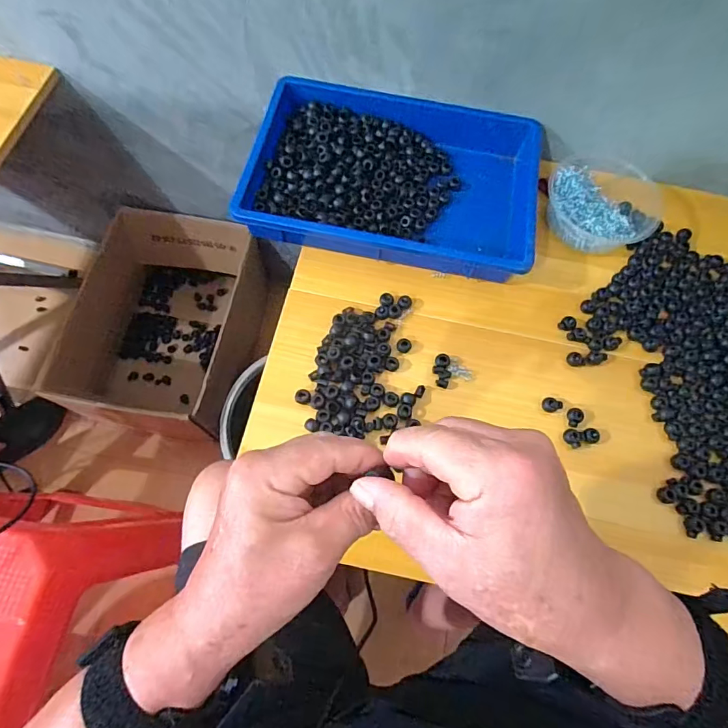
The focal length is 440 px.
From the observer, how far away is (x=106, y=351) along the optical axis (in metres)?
1.024

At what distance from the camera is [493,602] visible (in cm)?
18.8

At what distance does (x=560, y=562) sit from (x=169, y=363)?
102.9 cm

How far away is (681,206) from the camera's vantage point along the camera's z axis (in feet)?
1.990

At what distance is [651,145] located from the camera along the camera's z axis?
57.5 cm

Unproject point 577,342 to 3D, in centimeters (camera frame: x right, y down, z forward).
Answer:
(25.9, -2.6, 53.8)

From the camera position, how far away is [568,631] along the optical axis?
184 mm

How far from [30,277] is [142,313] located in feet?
0.735

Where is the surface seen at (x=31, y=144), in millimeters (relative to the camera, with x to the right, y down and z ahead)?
(-674, -444, 901)

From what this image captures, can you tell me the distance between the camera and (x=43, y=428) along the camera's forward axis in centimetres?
98.3

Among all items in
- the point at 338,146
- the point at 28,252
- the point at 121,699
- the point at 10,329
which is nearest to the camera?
the point at 121,699

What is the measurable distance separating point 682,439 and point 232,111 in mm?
766

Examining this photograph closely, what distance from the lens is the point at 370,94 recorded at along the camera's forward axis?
0.615m

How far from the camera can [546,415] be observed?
511 mm

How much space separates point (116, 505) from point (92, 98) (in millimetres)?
755

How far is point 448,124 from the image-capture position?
625mm

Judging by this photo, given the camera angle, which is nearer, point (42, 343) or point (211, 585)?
point (211, 585)

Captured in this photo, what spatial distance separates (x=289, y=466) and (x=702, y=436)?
0.503 m

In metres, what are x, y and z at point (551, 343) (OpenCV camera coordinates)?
(0.228, -0.025, 0.539)

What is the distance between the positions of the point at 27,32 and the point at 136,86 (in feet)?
0.477

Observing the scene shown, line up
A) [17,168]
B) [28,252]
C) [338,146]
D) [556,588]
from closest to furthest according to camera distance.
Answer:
[556,588] < [338,146] < [17,168] < [28,252]

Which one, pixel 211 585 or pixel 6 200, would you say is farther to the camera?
pixel 6 200

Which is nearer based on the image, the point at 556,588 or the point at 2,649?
the point at 556,588
